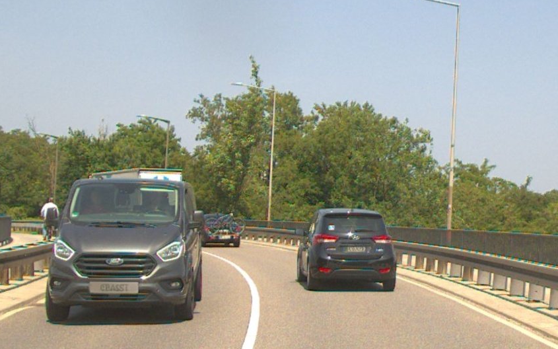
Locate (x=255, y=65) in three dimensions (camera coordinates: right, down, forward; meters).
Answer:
(-1.55, -6.97, 72.68)

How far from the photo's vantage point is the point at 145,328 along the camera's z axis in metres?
14.4

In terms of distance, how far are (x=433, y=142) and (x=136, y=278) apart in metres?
53.6

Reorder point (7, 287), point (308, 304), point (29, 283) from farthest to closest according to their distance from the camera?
point (29, 283)
point (7, 287)
point (308, 304)

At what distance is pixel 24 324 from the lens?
1506 cm

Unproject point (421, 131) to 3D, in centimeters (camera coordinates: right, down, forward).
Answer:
(915, -266, 6832)

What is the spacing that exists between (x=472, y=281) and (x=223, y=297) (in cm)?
579

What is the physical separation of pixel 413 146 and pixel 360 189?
5.28 meters

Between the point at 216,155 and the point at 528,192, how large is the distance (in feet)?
72.1

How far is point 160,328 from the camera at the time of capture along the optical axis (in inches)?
566

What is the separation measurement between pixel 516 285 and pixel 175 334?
7.40 m

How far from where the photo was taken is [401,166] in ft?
215

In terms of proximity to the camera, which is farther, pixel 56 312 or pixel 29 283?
pixel 29 283

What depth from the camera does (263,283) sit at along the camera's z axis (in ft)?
75.4

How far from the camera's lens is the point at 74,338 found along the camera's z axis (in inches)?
524

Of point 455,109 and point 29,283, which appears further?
point 455,109

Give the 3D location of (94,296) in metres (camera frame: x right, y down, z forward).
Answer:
(-2.60, 1.65, 15.55)

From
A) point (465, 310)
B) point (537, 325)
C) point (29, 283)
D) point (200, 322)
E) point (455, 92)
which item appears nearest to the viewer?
point (537, 325)

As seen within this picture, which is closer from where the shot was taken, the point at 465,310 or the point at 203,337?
the point at 203,337

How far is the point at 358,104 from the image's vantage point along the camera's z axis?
75.1 metres

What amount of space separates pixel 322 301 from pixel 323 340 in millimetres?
5814

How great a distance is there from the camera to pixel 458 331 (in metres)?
13.8

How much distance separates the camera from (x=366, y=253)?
66.6 feet
